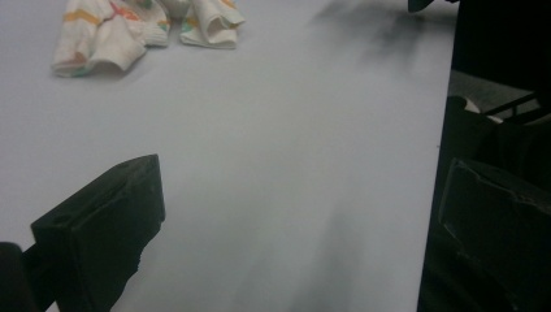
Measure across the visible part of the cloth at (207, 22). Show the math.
Real span ≈ 5.2 cm
Opposite edges: (183, 21), (237, 25)
Apparent span = √((237 - 183)² + (25 - 21)²) = 54 px
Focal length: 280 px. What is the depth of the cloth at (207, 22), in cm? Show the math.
Depth = focal length × real span / apparent span = 280 × 5.2 / 54 = 27.0 cm
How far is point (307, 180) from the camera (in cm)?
18.1
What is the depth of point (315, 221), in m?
0.163
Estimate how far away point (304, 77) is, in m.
0.253
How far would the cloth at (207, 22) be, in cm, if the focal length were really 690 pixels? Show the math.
Depth = focal length × real span / apparent span = 690 × 5.2 / 54 = 66.4 cm
